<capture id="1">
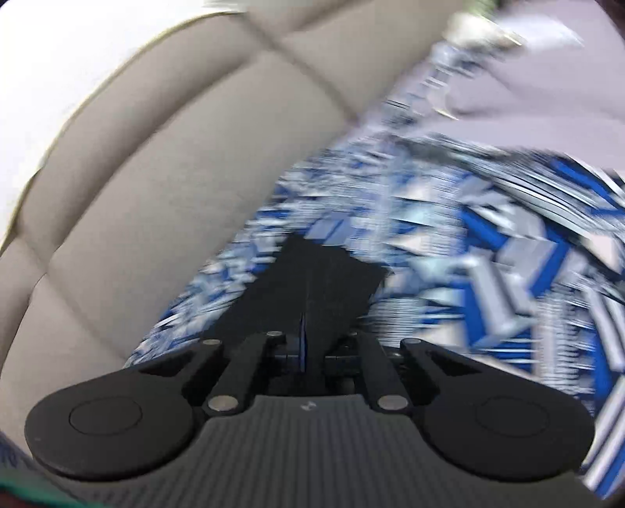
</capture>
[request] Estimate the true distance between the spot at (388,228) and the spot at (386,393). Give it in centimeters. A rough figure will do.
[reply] 18
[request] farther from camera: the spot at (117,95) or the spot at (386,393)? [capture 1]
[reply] spot at (117,95)
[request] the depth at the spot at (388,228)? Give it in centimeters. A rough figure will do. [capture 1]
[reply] 23
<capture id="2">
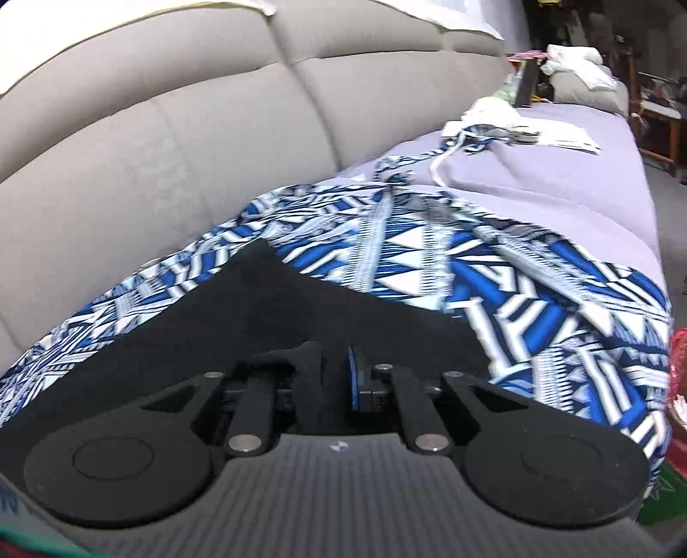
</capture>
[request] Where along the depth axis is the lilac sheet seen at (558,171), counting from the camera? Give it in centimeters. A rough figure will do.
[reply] 36
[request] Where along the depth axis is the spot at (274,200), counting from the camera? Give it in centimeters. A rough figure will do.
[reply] 44
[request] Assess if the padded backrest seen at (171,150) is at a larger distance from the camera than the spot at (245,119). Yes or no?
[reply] no
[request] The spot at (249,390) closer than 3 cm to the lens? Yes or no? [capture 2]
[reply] no
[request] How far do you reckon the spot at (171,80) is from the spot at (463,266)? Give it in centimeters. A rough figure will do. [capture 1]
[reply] 55
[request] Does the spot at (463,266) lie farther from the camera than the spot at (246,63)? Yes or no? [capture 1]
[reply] no
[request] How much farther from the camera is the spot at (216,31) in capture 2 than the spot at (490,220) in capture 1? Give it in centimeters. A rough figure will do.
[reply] 25
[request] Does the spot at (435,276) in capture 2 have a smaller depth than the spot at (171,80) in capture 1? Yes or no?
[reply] yes
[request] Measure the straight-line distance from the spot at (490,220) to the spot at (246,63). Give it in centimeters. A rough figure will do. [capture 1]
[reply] 54
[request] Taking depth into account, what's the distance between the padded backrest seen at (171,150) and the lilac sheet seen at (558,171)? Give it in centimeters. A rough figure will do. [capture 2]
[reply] 56
